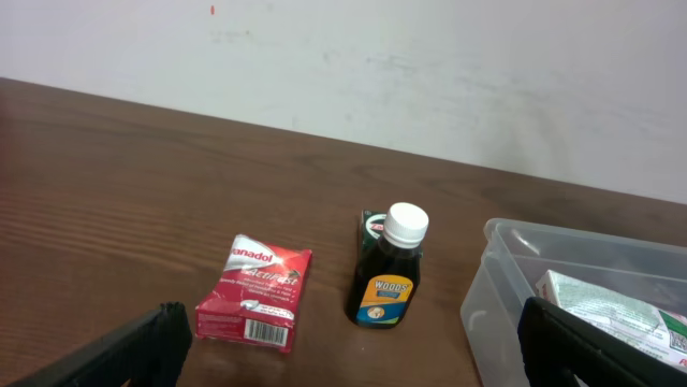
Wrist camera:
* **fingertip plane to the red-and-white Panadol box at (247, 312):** 11.3 centimetres
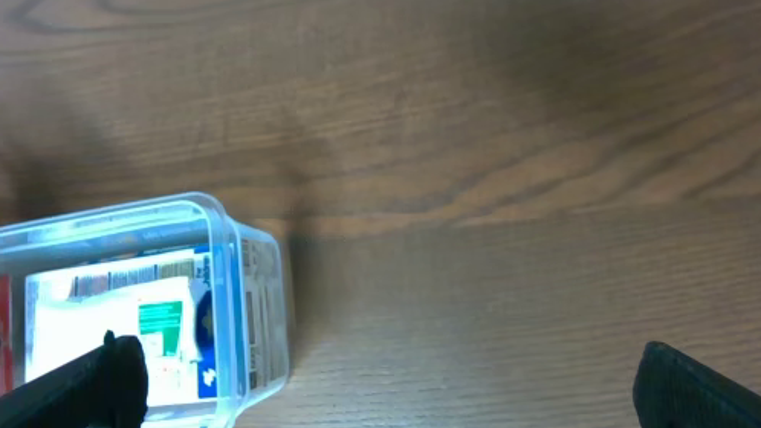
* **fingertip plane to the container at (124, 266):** 20.3 centimetres
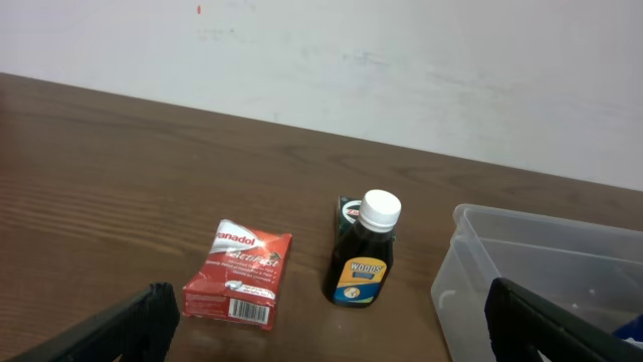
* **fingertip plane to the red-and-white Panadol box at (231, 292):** 11.3 centimetres
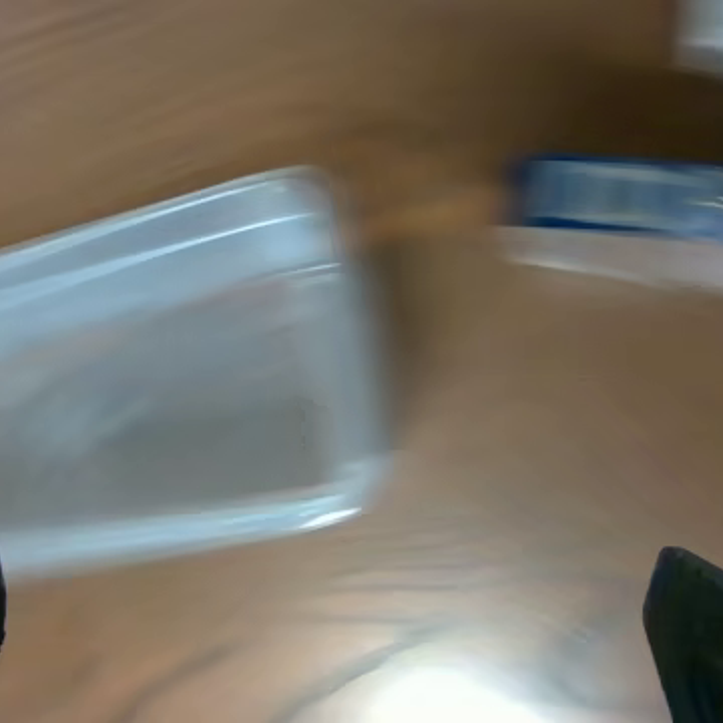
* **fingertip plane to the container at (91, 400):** 25.8 centimetres
